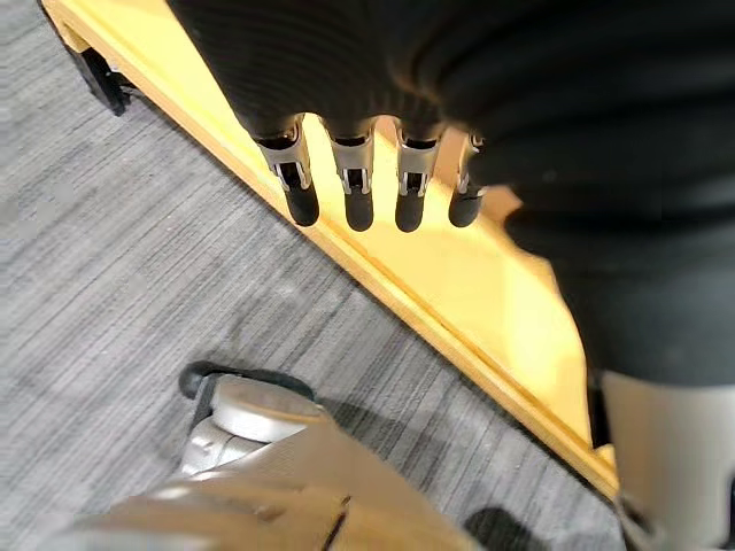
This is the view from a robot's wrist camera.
What's the z-distance of the point at (39, 434) from the camera?
A) 46 cm
B) 82 cm
Answer: A
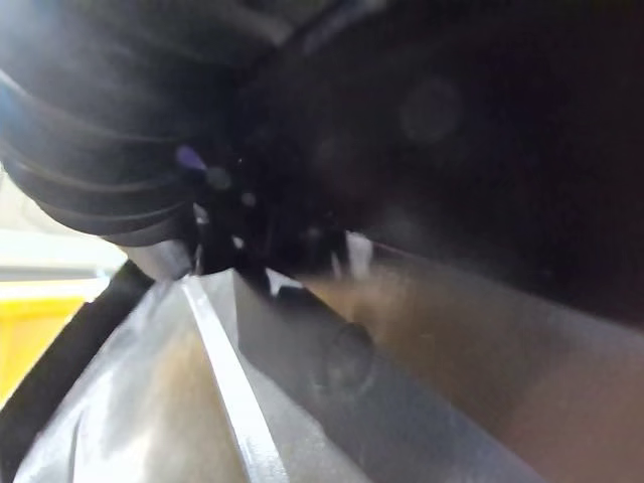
What's the z-distance of the point at (389, 239) from the camera?
A) 7 cm
B) 14 cm
Answer: A
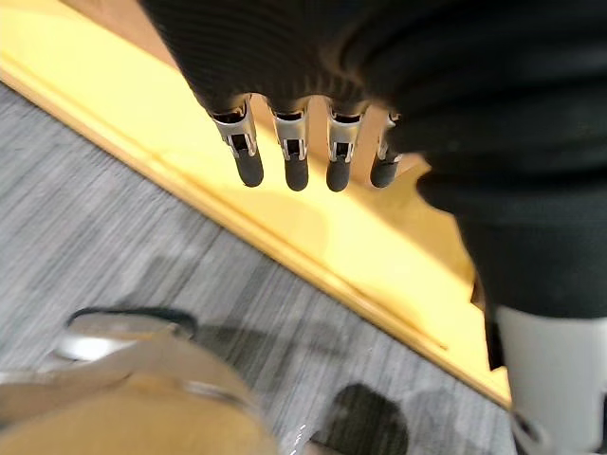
What's the z-distance of the point at (262, 80) from the camera?
A) 11 cm
B) 4 cm
C) 8 cm
D) 6 cm
Answer: C
